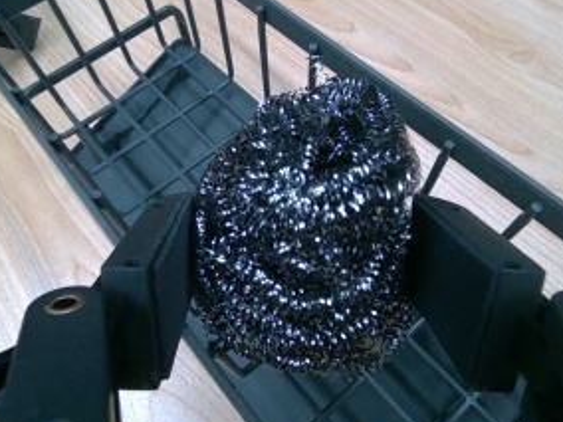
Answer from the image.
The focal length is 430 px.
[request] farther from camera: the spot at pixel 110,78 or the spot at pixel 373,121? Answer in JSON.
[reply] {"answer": "spot at pixel 110,78"}
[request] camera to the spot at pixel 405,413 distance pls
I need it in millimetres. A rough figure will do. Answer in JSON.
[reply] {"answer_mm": 154}
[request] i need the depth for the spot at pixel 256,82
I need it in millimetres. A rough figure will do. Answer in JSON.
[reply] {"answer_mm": 267}
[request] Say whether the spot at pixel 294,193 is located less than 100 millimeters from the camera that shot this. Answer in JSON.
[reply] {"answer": true}
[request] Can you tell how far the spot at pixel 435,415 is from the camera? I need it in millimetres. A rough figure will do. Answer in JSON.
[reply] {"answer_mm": 154}
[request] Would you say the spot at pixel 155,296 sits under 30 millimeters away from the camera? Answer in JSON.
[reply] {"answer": false}
